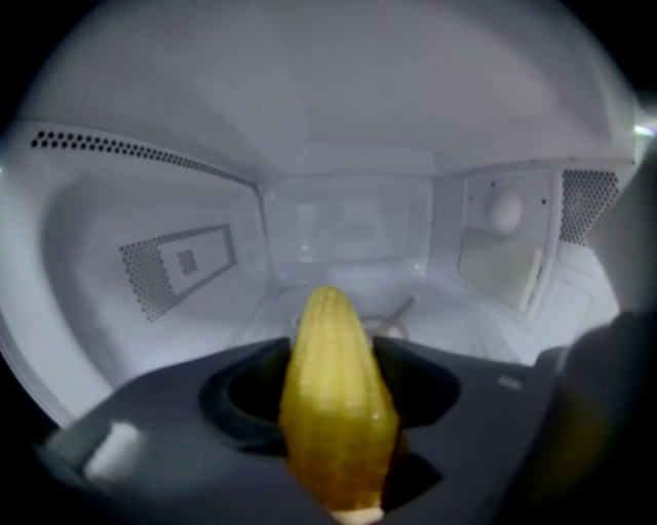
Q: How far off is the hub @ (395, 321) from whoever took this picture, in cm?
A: 15.4 centimeters
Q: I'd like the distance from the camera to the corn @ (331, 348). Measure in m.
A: 0.080 meters
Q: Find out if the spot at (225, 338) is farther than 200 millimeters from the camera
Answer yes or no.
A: no
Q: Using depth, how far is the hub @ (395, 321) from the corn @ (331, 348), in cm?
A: 10.3 centimeters
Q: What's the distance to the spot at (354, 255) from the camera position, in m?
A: 0.269 meters
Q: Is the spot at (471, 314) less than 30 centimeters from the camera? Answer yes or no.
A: yes
